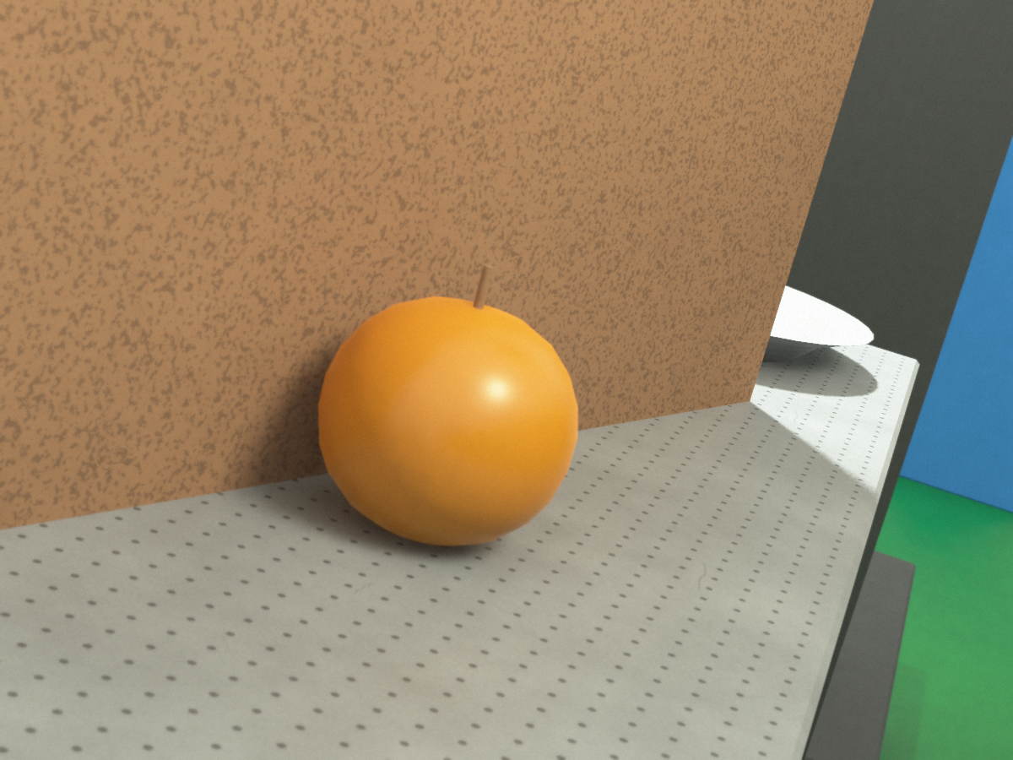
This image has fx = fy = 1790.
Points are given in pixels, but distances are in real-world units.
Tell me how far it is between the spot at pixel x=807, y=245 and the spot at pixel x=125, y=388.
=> roughly 70.8 centimeters
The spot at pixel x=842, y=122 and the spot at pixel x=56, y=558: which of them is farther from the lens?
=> the spot at pixel x=842, y=122
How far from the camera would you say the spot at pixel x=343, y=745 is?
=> roughly 31.6 centimeters
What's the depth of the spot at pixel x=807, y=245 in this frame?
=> roughly 103.6 centimeters
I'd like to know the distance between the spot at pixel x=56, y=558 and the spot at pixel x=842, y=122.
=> roughly 73.9 centimeters
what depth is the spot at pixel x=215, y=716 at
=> roughly 31.3 centimeters
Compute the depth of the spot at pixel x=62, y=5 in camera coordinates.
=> roughly 33.1 centimeters
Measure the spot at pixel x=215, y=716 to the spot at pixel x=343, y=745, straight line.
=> roughly 2.3 centimeters
